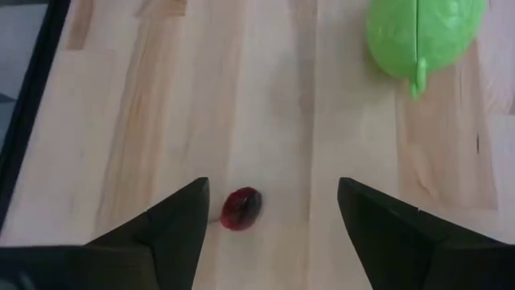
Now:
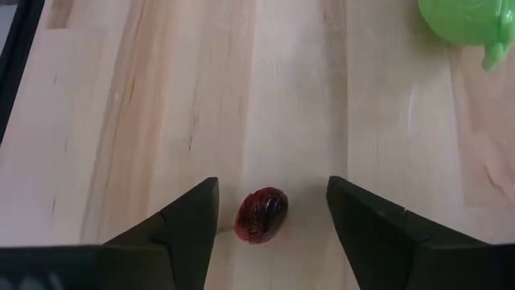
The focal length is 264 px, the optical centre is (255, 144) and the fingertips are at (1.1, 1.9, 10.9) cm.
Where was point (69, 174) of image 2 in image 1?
[85, 175]
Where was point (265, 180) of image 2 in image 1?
[244, 181]
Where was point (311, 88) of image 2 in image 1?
[286, 105]
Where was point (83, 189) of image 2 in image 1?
[97, 188]
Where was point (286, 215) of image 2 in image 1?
[260, 209]
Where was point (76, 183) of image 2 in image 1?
[91, 182]
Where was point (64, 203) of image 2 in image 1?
[81, 199]
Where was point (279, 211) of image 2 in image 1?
[255, 206]
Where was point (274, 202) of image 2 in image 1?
[251, 199]
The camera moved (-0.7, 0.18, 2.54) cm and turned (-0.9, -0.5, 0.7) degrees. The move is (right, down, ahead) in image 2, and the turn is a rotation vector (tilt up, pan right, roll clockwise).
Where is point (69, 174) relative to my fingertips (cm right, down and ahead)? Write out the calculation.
Same point in image 1: (85, 175)
Lens distortion: small
Corrected for the turn = (85, 175) rotated by (0.9, 0.5, -0.7) degrees = (89, 173)
Shift in x = 89 - 69 = 20 px
Pixels from centre = 89 - 255 = -166 px
Depth = (focal length * move right - pixels from centre * move ahead) / shift = (264 * (-0.7) - (-166) * 2.54) / 20 = (-184.8 - (-421.64)) / 20 = 236.84 / 20 = 11.8 cm
Right of the camera = (x - centre x) * depth / focal length = (69 - 255) * 11.8 / 264 = -8.3 cm
Down from the camera = (y - centre y) * depth / focal length = (174 - 144) * 11.8 / 264 = 1.3 cm
From the fingertips = (right, down, depth) - fingertips = (-8.3, 1.3, 11.8) - (1.1, 1.9, 10.9) = (-9.4, -0.6, 0.9) cm
If I closed now, would that point be between the fingertips? no
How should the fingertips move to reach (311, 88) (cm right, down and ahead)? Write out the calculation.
Same point in image 1: (286, 105)
Lens distortion: small
Corrected for the turn = (286, 105) rotated by (0.9, 0.5, -0.7) degrees = (288, 100)
Shift in x = 288 - 311 = -23 px
Pixels from centre = 288 - 255 = 33 px
Depth = (focal length * move right - pixels from centre * move ahead) / shift = (264 * (-0.7) - 33 * 2.54) / (-23) = (-184.8 - 83.82) / (-23) = -268.62 / (-23) = 11.7 cm
Right of the camera = (x - centre x) * depth / focal length = (311 - 255) * 11.7 / 264 = 2.5 cm
Down from the camera = (y - centre y) * depth / focal length = (88 - 144) * 11.7 / 264 = -2.5 cm
From the fingertips = (right, down, depth) - fingertips = (2.5, -2.5, 11.7) - (1.1, 1.9, 10.9) = (1.4, -4.4, 0.8) cm
If I closed now, would that point be between the fingertips? no
